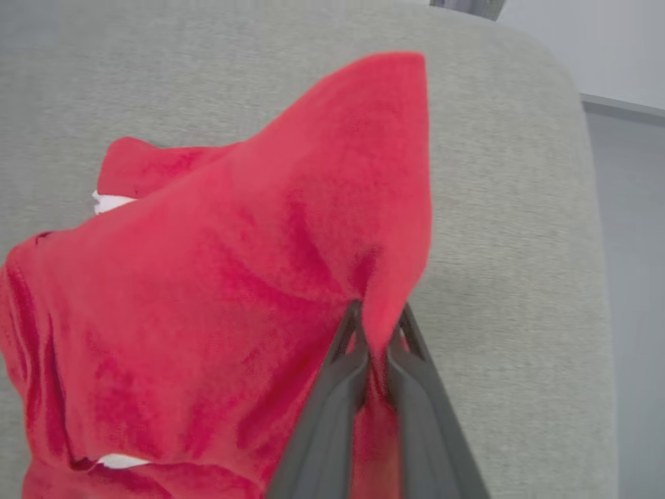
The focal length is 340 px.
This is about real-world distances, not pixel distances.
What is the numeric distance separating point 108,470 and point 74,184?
0.173m

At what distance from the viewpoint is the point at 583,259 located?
9.41 inches

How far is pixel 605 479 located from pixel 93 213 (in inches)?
14.65

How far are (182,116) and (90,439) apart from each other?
20.7 cm

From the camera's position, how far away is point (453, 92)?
245 millimetres

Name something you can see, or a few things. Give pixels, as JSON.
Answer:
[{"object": "garment", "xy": [217, 290]}]

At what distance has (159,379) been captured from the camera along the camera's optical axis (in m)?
0.177

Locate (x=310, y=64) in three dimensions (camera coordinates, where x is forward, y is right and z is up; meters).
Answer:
(0.288, -0.018, 0.154)

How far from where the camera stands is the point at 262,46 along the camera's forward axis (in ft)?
0.956

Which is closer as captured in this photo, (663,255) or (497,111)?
(497,111)

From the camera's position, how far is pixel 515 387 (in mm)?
216

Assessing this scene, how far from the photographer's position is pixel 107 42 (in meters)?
0.281

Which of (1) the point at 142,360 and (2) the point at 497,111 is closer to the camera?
(1) the point at 142,360

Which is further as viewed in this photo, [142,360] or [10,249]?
[10,249]

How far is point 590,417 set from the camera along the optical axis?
0.693ft

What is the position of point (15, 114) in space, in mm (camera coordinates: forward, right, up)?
(252, -221, 95)

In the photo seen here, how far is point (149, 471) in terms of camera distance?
0.189m

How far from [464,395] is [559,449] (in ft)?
0.238
